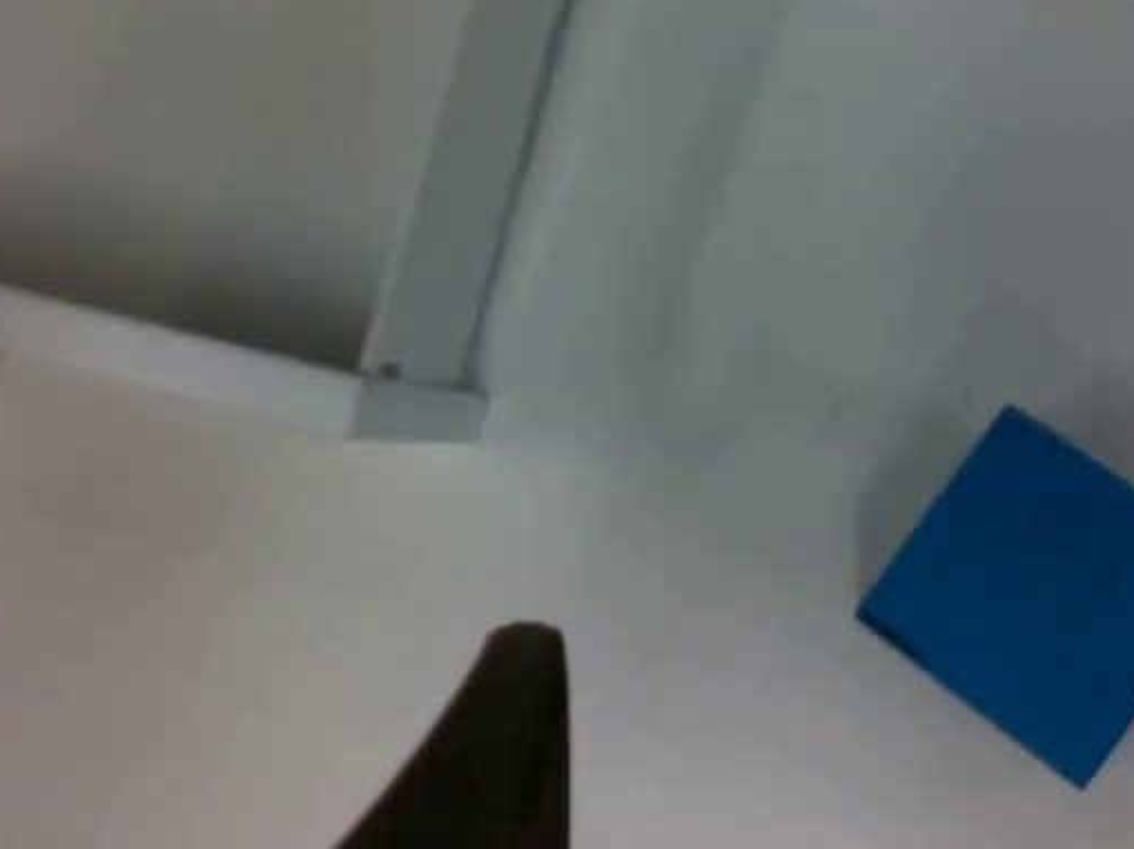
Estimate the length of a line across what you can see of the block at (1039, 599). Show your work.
True size ≈ 5.0 cm
Edge pixels: (966, 701), (1126, 481)
Apparent size = √((1126 - 966)² + (701 - 481)²) = 272 px
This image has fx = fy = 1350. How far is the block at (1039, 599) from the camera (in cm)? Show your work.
Distance = focal length · true size / apparent size = 1350 · 5.0 / 272 = 24.8 cm
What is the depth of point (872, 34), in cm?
32.6
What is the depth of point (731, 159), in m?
0.325
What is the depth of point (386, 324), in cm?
27.6
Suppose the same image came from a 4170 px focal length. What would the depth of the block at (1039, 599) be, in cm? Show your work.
Distance = focal length · true size / apparent size = 4170 · 5.0 / 272 = 76.7 cm
